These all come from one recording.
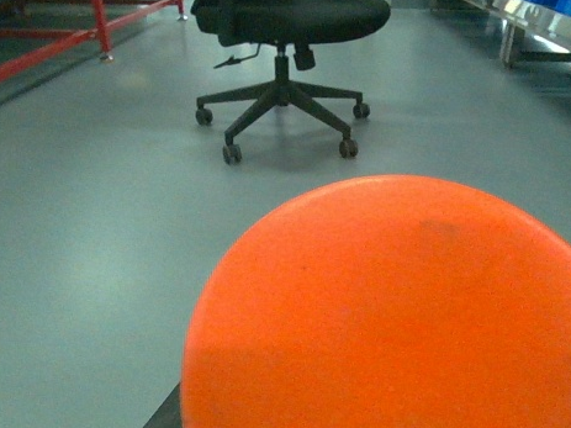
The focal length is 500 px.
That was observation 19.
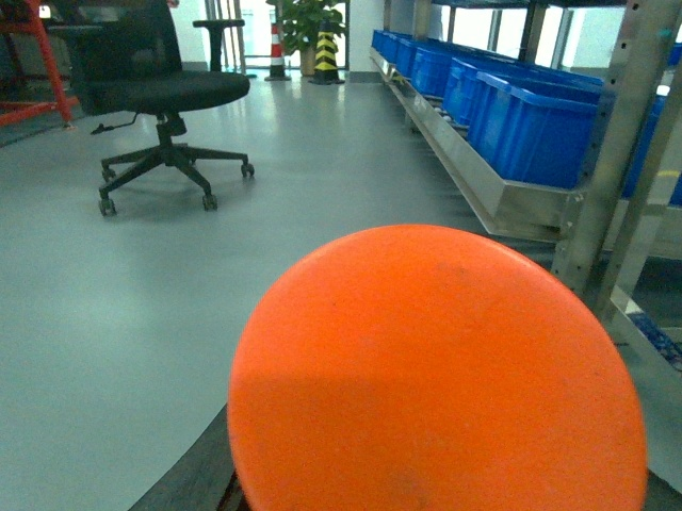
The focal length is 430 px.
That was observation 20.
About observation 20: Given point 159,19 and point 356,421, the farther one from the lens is point 159,19.
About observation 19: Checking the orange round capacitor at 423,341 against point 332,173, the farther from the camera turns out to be point 332,173.
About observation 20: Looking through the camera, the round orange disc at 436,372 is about 3 inches away.
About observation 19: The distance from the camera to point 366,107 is 73 inches.
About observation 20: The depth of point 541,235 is 34 inches.
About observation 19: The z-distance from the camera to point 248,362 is 3 inches.
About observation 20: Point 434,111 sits 53 inches from the camera.
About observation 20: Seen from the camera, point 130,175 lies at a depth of 63 inches.
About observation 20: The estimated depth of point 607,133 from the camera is 27 inches.
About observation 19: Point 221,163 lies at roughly 61 inches from the camera.
